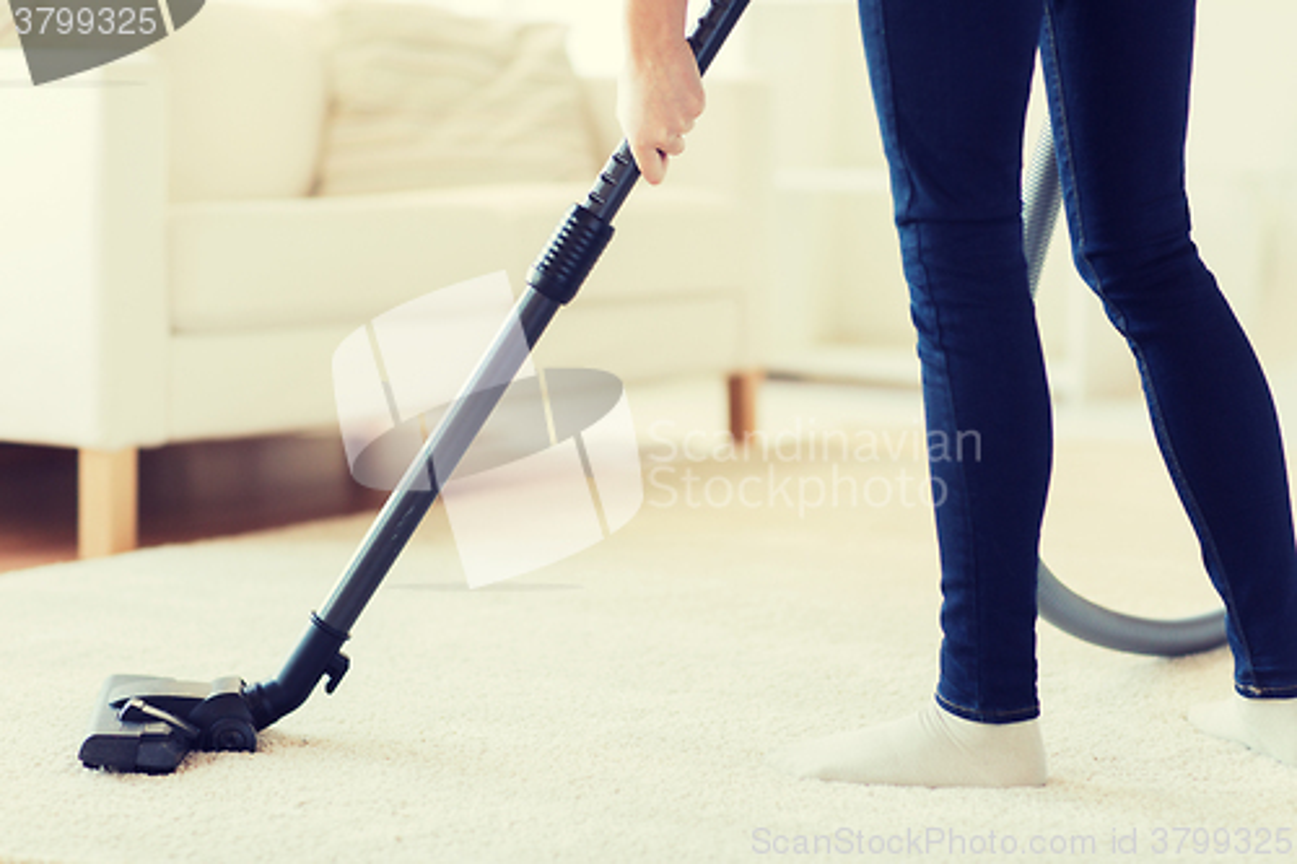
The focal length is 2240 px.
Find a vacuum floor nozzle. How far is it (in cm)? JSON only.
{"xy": [164, 722], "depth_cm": 227.2}
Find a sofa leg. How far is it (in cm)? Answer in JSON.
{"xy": [107, 502], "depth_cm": 314.2}
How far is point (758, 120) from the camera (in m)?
4.282
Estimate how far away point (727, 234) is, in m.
4.150
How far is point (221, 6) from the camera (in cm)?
394.2
